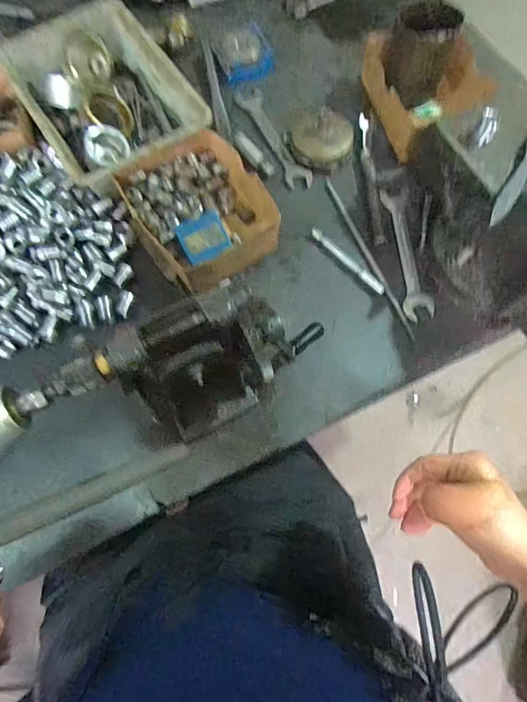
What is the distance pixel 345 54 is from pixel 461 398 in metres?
0.802

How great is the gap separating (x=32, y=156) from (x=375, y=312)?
1.438ft

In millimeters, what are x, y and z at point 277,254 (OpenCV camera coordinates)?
(17, -113, 491)

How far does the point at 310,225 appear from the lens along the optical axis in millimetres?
505

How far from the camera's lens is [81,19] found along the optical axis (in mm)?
529

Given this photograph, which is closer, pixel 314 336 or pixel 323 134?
pixel 314 336

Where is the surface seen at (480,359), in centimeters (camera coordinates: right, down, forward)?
(53.5, 1.9, 105.5)

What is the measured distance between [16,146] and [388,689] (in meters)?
0.661

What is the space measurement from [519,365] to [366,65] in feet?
2.589

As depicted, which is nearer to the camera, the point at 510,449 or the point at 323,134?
the point at 323,134

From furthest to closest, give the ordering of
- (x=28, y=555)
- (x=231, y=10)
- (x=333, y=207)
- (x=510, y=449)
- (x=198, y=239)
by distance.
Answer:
(x=510, y=449)
(x=231, y=10)
(x=333, y=207)
(x=198, y=239)
(x=28, y=555)

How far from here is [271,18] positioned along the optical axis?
1.982 feet

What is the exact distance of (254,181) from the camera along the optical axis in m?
0.477

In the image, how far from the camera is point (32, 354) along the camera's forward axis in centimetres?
45.4

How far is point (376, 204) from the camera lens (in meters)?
0.506

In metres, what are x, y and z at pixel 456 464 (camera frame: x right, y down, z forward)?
(0.155, 0.091, 0.348)

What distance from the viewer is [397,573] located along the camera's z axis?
0.907m

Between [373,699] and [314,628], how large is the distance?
0.070 m

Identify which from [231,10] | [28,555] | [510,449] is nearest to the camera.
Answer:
[28,555]

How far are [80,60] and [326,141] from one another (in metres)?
0.347

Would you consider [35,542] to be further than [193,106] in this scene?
No

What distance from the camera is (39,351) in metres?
0.456

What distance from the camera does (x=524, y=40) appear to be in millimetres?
1508
